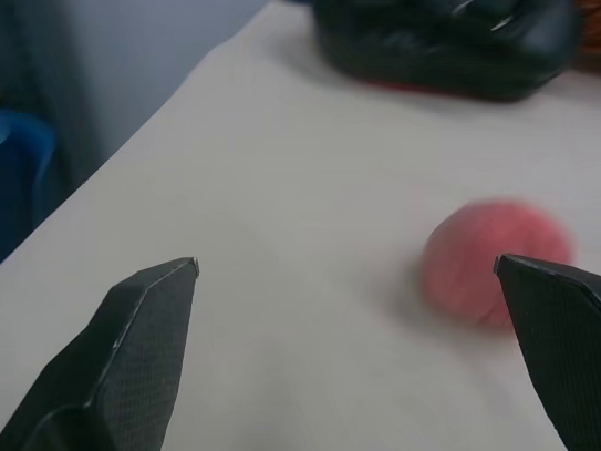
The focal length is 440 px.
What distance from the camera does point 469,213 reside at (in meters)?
0.184

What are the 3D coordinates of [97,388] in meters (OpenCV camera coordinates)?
(-0.027, 0.021, 0.056)

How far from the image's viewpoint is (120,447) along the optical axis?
0.195ft

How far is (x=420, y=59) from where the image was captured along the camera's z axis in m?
0.379

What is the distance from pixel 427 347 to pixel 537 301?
92 millimetres

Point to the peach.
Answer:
[493,258]

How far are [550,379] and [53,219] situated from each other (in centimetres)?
22.4

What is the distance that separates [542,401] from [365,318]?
0.103 metres

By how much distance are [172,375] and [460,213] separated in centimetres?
14.6

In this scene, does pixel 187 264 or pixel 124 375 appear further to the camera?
pixel 187 264

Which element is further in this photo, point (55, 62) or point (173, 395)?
point (55, 62)

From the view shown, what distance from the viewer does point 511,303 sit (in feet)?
0.321

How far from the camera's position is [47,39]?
34.87 inches

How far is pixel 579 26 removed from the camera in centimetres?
38.2

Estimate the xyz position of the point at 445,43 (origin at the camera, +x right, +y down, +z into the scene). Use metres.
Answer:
(0.121, -0.152, 0.370)

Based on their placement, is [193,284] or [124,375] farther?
[193,284]

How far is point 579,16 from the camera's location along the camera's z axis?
1.270 feet

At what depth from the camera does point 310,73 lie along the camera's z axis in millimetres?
417
